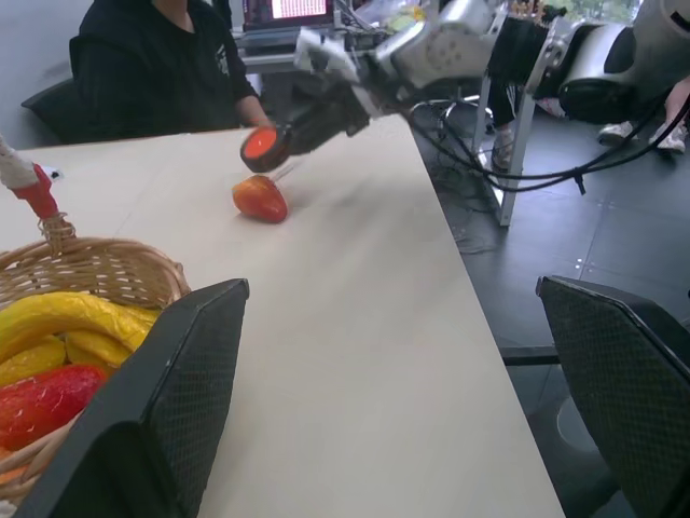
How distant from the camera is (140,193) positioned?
608 millimetres

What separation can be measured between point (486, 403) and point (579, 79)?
26.9 centimetres

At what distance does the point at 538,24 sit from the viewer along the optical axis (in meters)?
0.357

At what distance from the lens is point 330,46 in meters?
0.393

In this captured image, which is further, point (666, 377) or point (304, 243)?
point (304, 243)

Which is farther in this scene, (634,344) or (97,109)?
(97,109)

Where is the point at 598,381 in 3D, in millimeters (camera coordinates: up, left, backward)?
(-22, -47, -77)

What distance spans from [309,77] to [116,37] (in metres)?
0.684

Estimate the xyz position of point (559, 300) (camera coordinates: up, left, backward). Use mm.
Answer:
(-9, -49, -96)

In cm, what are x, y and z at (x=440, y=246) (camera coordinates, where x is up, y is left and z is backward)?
(1.4, -10.0, -44.0)

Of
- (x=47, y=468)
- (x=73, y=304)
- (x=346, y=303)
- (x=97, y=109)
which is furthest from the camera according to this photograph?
(x=97, y=109)

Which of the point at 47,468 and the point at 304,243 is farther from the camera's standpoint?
the point at 304,243

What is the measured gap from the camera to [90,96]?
0.893m

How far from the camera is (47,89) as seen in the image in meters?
0.832

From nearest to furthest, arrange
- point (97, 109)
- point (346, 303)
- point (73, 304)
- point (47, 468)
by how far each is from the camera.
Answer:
point (47, 468)
point (73, 304)
point (346, 303)
point (97, 109)

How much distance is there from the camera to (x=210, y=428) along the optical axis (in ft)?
0.243

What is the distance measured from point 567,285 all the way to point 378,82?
36.3cm

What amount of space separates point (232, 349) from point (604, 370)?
7.2 centimetres

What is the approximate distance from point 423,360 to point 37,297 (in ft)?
0.873

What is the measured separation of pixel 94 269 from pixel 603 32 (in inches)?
17.69

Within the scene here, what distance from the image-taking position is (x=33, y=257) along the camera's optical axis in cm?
30.2

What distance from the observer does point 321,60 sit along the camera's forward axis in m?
0.398

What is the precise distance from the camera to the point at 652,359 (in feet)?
0.215
